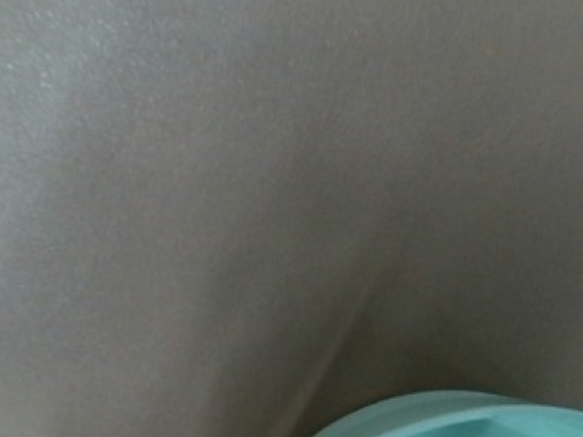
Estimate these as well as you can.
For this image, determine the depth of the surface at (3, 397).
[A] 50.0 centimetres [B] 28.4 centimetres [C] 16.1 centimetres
C
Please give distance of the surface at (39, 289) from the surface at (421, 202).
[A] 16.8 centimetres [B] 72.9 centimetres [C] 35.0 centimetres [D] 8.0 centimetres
D
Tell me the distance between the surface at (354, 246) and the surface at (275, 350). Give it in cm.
2.8 centimetres
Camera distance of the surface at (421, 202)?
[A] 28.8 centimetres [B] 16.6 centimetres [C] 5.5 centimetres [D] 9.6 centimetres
B
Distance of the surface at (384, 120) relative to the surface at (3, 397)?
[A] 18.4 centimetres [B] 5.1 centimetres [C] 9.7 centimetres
C
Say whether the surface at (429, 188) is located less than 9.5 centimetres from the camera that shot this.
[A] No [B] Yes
A
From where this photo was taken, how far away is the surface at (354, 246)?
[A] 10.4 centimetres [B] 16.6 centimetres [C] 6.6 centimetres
B
